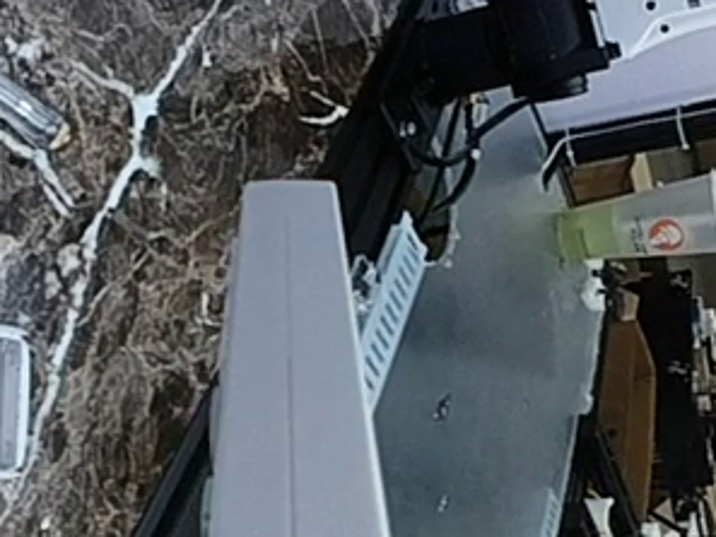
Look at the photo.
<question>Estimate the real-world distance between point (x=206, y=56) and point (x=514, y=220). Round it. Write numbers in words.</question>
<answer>forty-three centimetres</answer>
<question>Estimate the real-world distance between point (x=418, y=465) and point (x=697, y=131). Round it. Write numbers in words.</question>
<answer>fifty centimetres</answer>
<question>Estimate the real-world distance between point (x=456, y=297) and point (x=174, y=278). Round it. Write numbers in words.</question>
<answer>thirty centimetres</answer>
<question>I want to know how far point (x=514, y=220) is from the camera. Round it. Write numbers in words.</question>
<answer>seventy-six centimetres</answer>
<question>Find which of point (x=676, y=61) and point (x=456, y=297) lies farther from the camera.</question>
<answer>point (x=676, y=61)</answer>
